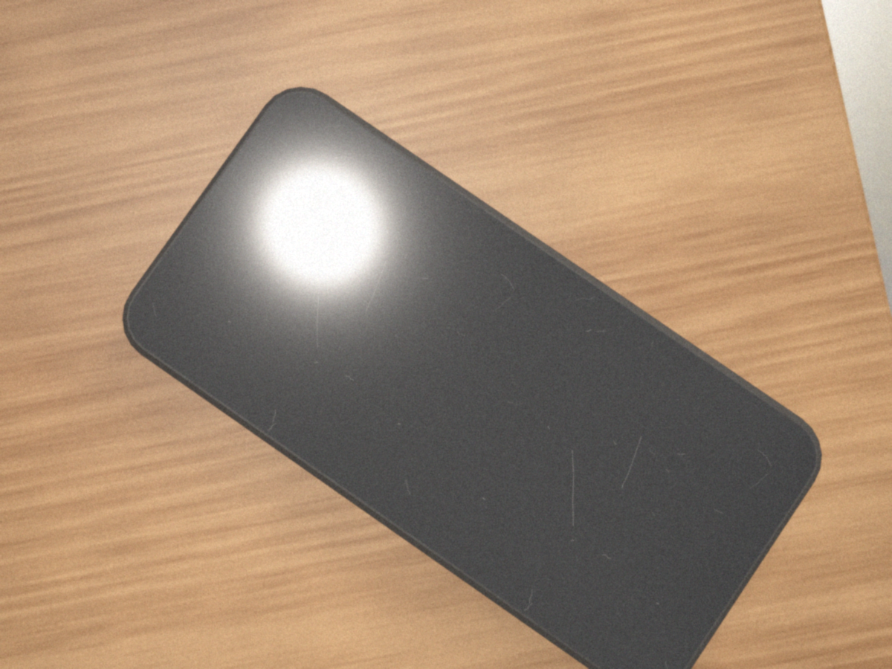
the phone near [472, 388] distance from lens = 20.2cm
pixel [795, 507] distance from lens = 20.2cm
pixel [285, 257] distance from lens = 20.4cm
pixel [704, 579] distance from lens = 20.0cm
